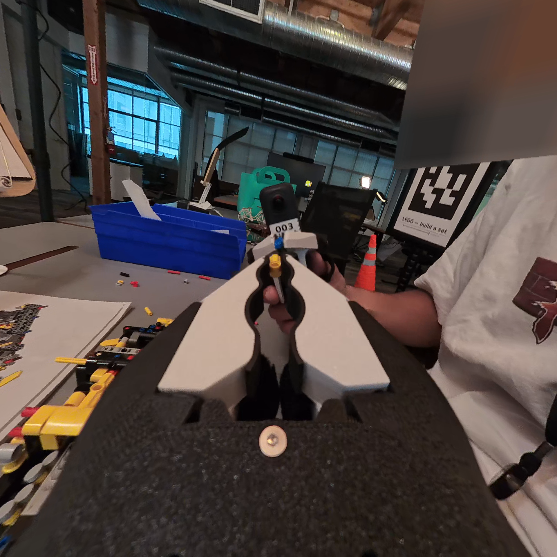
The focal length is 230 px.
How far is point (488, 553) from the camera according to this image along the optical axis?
1.45 inches

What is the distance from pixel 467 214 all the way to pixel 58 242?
3.122 feet

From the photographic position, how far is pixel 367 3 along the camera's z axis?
3.100m

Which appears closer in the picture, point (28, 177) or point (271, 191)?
point (271, 191)

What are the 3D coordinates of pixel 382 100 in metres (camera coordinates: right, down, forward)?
(2.083, -3.560, 4.667)

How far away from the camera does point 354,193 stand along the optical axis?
4.260ft

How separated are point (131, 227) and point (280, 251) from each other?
41.0 cm

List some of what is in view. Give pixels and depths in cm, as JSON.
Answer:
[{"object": "small yellow connector", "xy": [275, 267], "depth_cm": 13.4}, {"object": "open instruction booklet", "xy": [60, 328], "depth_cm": 27.2}, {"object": "blue pin", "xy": [279, 242], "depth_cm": 16.4}, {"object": "blue bin", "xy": [168, 241], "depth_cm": 46.7}, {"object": "grey table", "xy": [75, 271], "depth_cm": 40.8}]

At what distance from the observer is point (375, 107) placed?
4.838 metres

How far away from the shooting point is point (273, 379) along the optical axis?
262 millimetres

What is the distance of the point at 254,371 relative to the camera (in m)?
0.072

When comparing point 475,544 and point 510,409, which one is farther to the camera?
point 510,409

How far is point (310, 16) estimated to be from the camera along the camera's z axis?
2714mm

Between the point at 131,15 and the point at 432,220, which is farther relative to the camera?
the point at 131,15

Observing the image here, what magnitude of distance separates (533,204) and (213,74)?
6.224m

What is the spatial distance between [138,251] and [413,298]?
0.531 meters

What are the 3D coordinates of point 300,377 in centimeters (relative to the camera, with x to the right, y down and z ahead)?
(0.7, 3.1, 7.3)

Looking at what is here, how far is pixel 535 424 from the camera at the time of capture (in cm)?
22.2
